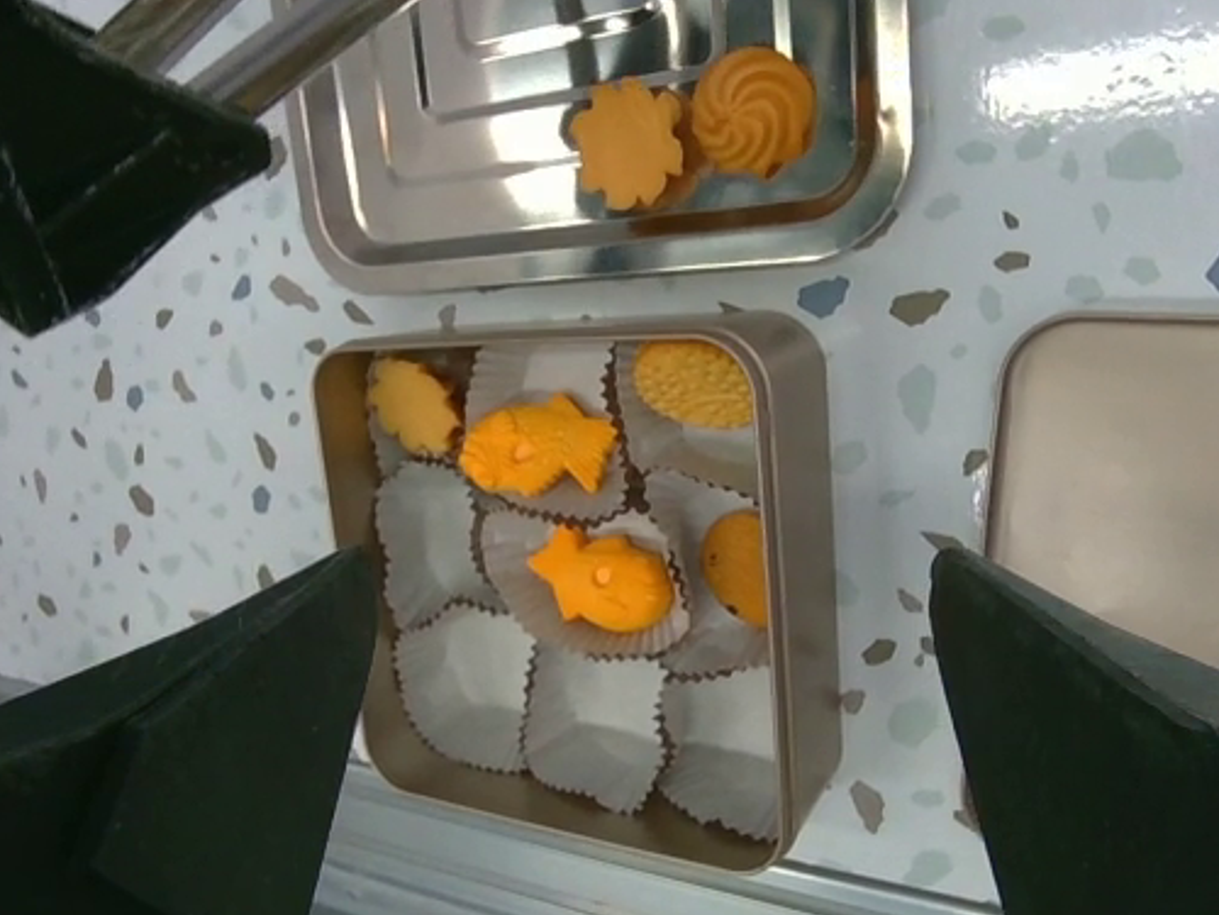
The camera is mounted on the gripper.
Q1. In the real world, how wide is the swirl at pixel (752, 118)? (in mm)
A1. 39 millimetres.

Q2. What's the camera depth reading for the tray at pixel (432, 154)? (in mm)
A2. 385 millimetres.

